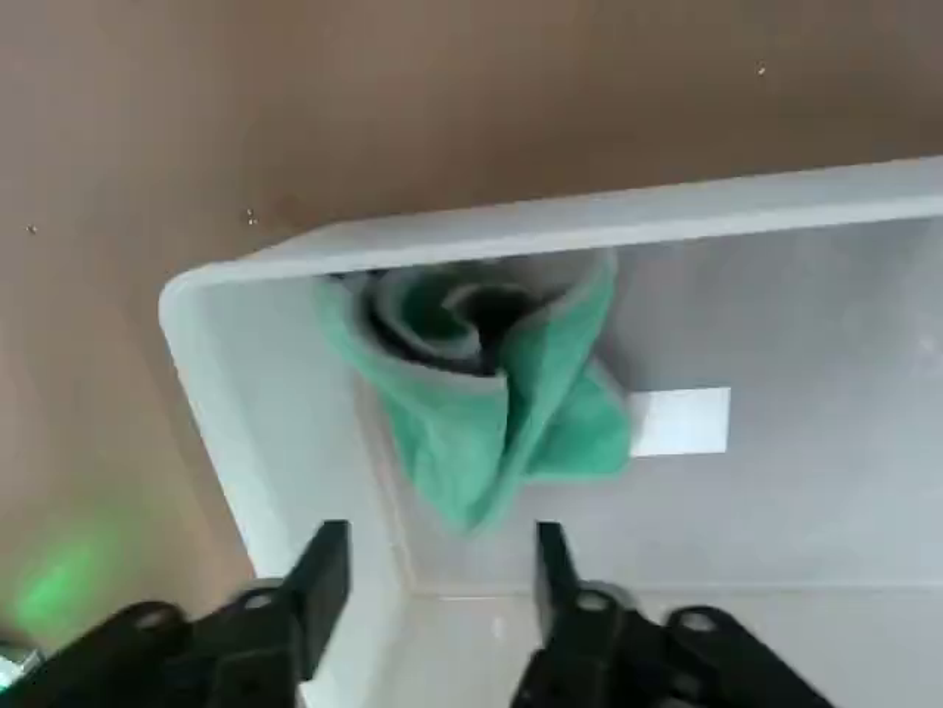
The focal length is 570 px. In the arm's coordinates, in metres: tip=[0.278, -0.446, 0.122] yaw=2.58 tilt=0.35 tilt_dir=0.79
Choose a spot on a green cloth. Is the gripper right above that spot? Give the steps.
Green cloth: pixel (509, 400)
Going straight down, the gripper lands at: (468, 415)
Error right in the image ~ 0.014 m
Error up in the image ~ -0.004 m
Image right, in the arm's axes = (cos(yaw), sin(yaw)) = (cos(2.58), sin(2.58)) = (-0.846, 0.533)
Image up, in the arm's axes = (-sin(yaw), cos(yaw)) = (-0.533, -0.846)
Move = error right * image right + error up * image up = 0.014 * (-0.846, 0.533) + (-0.004) * (-0.533, -0.846) = (-0.010, 0.011) m
New position = tip + move = (0.278, -0.446) + (-0.010, 0.011) = (0.268, -0.435) m
Distance to move = sqrt((-0.010)**2 + 0.011**2) = 0.015 m
Lined up (within 0.02 m)? 0.015 < 0.02, so yes
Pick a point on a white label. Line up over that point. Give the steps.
White label: pixel (681, 422)
Going straight down, the gripper lands at: (468, 415)
Error right in the image ~ 0.096 m
Error up in the image ~ -0.034 m
Image right, in the arm's axes = (cos(yaw), sin(yaw)) = (cos(2.58), sin(2.58)) = (-0.846, 0.533)
Image up, in the arm's axes = (-sin(yaw), cos(yaw)) = (-0.533, -0.846)
Move = error right * image right + error up * image up = 0.096 * (-0.846, 0.533) + (-0.034) * (-0.533, -0.846) = (-0.063, 0.080) m
New position = tip + move = (0.278, -0.446) + (-0.063, 0.080) = (0.215, -0.366) m
Distance to move = sqrt((-0.063)**2 + 0.080**2) = 0.102 m
Lined up already (within 0.02 m)? 0.102 >= 0.02, so no
